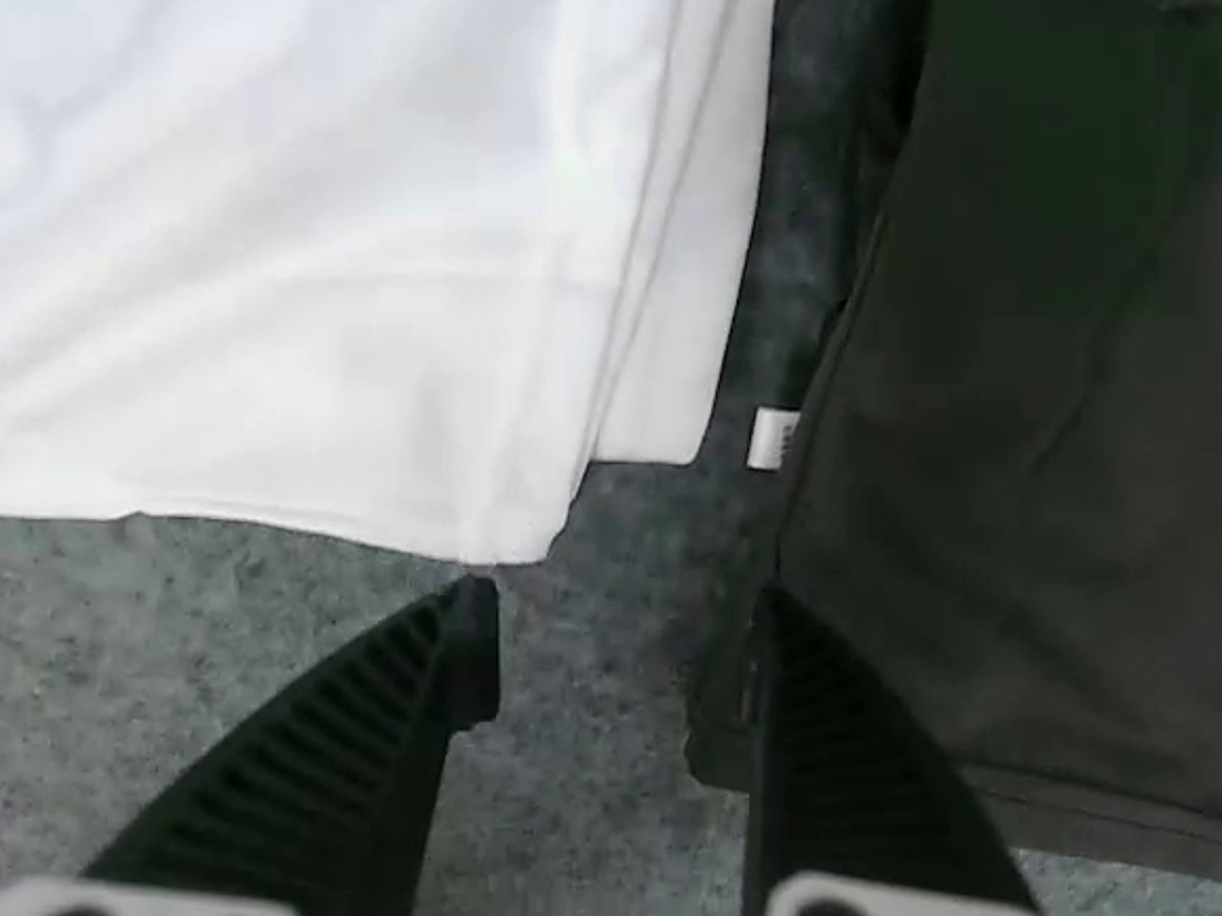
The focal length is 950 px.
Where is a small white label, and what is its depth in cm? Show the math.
Position in the image: (773, 425)
Opposite edges: (767, 469), (778, 411)
Apparent size = sqrt((778 - 767)**2 + (469 - 411)**2) = 59 px
True size ~ 1.2 cm
Distance = focal length * true size / apparent size = 950 * 1.2 / 59 = 19.3 cm
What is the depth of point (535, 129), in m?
0.178
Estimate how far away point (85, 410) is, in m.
0.204
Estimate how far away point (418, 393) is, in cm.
20.1
